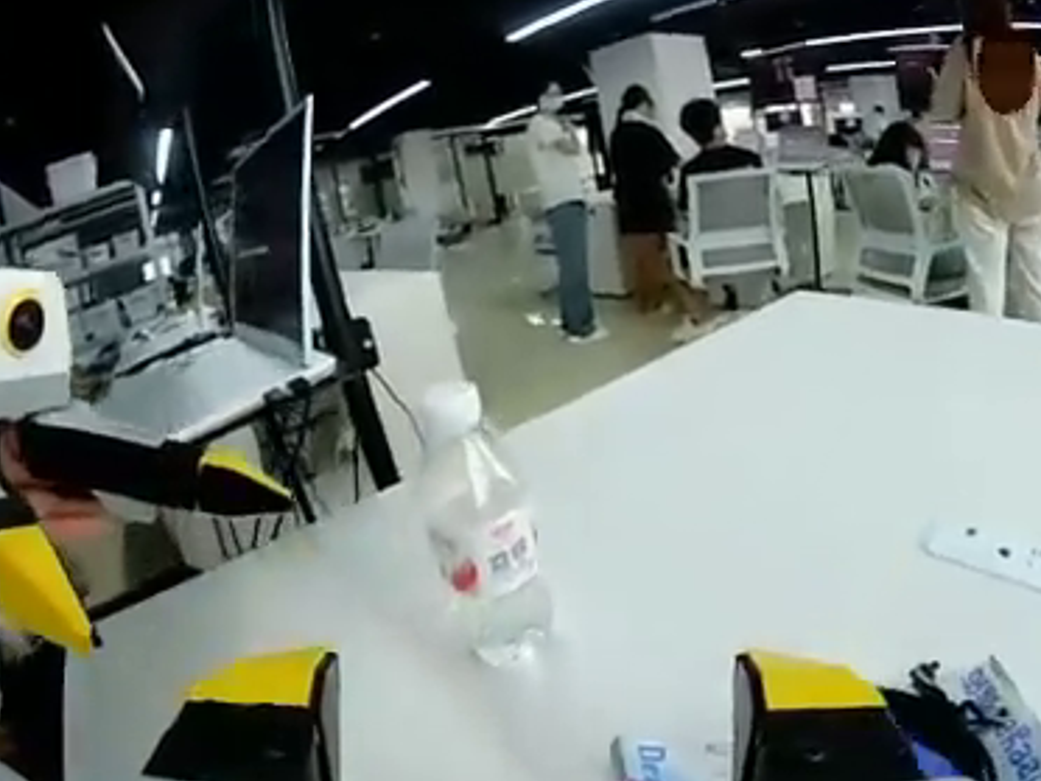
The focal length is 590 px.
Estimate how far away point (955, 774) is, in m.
0.171
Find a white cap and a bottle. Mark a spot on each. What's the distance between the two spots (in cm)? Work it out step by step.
White cap: pixel (451, 404), depth ≈ 28.7 cm
Bottle: pixel (471, 494), depth ≈ 29.3 cm
Difference in the image plane ≈ 4.6 cm
Depth difference = 29.3 − 28.7 = 0.6 cm
Total distance = √(difference in the image plane² + depth difference²) = √(4.6² + 0.6²) = 4.6 cm
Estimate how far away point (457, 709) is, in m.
0.306
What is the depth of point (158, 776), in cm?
5.5
